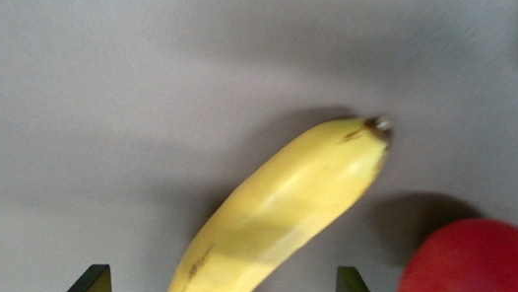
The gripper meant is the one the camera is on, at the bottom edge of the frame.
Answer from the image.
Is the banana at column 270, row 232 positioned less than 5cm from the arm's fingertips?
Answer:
yes
